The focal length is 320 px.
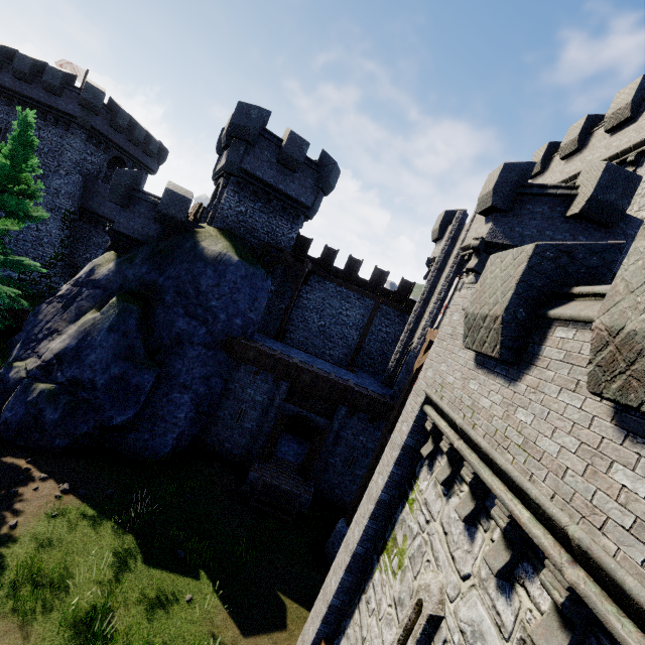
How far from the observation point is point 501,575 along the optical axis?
406 centimetres

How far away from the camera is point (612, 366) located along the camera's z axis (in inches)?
115

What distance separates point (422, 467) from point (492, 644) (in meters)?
3.52

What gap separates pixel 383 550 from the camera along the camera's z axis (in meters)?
7.57

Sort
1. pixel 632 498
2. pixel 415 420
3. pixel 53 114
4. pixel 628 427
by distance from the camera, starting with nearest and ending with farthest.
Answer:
pixel 632 498
pixel 628 427
pixel 415 420
pixel 53 114

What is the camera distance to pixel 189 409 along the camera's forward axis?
14.9 m

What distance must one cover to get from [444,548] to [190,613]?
773cm

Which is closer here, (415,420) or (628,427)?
(628,427)

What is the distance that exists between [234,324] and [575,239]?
1459 cm

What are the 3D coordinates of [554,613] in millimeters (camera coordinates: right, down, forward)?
(2354, 2946, 3268)

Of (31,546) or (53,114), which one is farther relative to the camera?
(53,114)

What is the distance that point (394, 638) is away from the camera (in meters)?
5.61

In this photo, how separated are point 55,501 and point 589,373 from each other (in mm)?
14229

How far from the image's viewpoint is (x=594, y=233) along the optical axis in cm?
1163

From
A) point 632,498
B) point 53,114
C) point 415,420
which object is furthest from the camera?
point 53,114

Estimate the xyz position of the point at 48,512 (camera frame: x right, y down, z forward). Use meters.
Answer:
(-8.38, 5.82, 9.88)

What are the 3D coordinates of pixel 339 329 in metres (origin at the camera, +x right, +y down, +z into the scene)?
(1.16, 0.46, 22.59)

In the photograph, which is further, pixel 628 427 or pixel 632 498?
pixel 628 427

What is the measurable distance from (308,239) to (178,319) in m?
11.4

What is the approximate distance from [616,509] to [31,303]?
32511 millimetres

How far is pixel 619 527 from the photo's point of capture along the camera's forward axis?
8.85 feet

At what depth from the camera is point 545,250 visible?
4.72 metres

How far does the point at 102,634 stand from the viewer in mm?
7609
